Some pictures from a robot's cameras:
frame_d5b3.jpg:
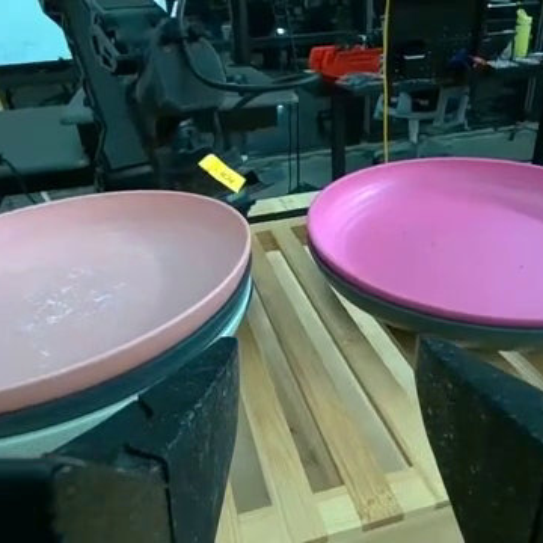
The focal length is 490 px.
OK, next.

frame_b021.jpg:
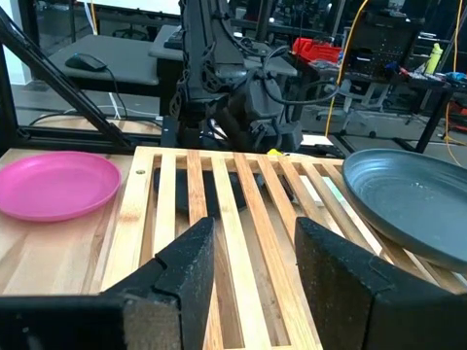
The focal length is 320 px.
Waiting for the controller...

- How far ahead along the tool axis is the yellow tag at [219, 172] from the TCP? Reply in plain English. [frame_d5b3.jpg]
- That'd be 33.2cm.
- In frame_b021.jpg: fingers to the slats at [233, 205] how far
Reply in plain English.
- Distance is 17.5cm.
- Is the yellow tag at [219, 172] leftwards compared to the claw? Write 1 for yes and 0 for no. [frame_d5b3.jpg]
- 1
